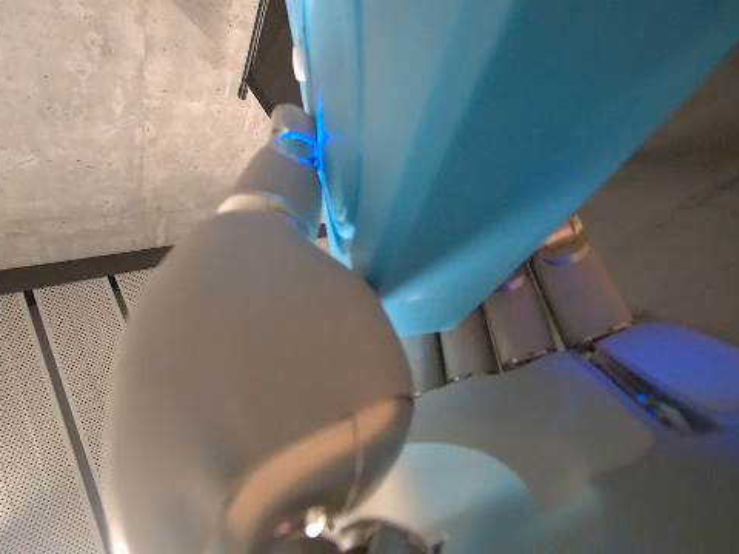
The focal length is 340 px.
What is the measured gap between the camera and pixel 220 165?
44.28 inches

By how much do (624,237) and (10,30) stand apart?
1.07 metres

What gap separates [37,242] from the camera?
3.167 ft

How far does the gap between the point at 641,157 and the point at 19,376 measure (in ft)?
4.27

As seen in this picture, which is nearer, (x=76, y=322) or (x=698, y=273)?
(x=698, y=273)

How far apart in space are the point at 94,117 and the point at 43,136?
0.10m

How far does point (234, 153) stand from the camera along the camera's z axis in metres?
1.12

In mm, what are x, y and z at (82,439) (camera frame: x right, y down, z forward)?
(-695, 367, 881)

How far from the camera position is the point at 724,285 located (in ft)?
1.18

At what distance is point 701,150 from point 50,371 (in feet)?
4.34

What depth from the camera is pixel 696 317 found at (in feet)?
1.25

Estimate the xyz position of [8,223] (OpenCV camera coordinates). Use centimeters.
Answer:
(-85.3, -11.3, 89.9)

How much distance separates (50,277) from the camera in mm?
995

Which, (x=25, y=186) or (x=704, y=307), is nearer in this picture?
(x=704, y=307)

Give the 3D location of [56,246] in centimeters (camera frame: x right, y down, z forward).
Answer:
(-83.6, -7.1, 100.1)

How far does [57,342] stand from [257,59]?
0.83 m

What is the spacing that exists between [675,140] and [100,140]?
3.686 ft

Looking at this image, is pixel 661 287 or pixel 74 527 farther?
pixel 74 527

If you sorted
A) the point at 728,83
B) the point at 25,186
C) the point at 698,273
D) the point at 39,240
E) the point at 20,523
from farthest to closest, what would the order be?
the point at 39,240, the point at 25,186, the point at 20,523, the point at 698,273, the point at 728,83

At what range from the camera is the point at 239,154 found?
113.6 cm

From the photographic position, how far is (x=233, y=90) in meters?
0.99

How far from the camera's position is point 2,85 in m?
0.73

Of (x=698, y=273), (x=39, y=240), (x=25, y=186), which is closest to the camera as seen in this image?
(x=698, y=273)
